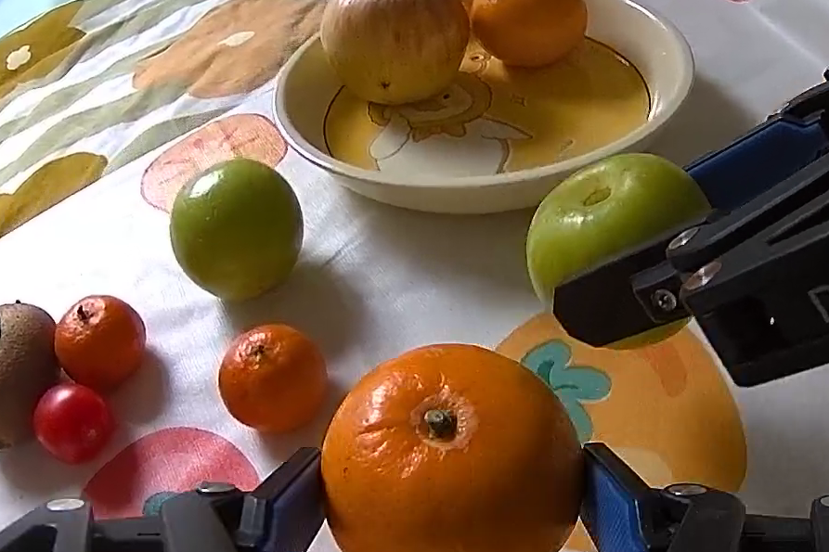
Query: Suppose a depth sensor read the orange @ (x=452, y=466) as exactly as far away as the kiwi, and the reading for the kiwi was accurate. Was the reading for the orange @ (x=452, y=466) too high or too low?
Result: too high
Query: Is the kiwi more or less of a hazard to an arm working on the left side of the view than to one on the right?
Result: more
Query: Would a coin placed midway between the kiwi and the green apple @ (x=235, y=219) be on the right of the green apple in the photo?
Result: no
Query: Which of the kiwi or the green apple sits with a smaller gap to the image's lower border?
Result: the kiwi
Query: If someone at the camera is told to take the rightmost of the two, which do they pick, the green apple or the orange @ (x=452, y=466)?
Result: the orange
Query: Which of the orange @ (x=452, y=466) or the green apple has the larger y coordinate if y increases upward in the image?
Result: the green apple
